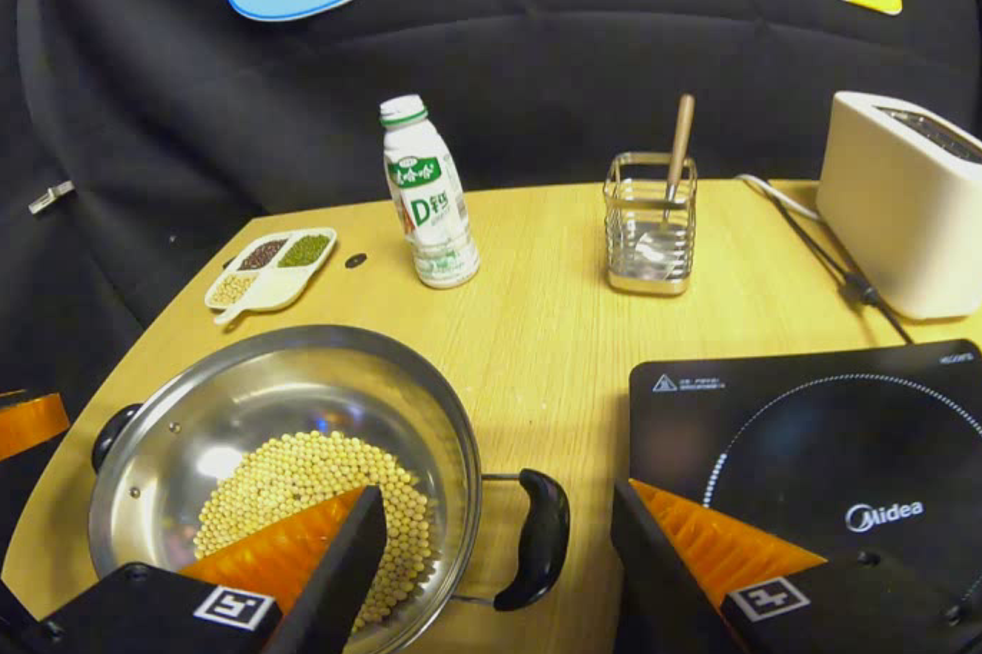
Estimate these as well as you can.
Question: In 'from the camera, the white bottle located at (430, 192) is on the ___ of the black induction cooktop located at (836, 470)', which option is incorrect, left or right? Return JSON.
Answer: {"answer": "right"}

Question: Suppose the stick located at (680, 139) and the white bottle located at (430, 192) switched positions. On which side of the stick located at (680, 139) would the white bottle located at (430, 192) then be, right or left? Return JSON.
Answer: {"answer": "right"}

Question: A rope from the camera is just long enough to reach the white bottle located at (430, 192). Would it reach the black induction cooktop located at (836, 470) too? Return JSON.
Answer: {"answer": "yes"}

Question: Moving at the same steady speed straight from the camera, which could the gripper reach first, the black induction cooktop located at (836, 470) or the stick located at (680, 139)? Return JSON.
Answer: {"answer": "the black induction cooktop"}

Question: Suppose the stick located at (680, 139) stays put and the black induction cooktop located at (836, 470) is blown away from it. Would the black induction cooktop located at (836, 470) drift to the right in the photo? Return JSON.
Answer: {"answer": "yes"}

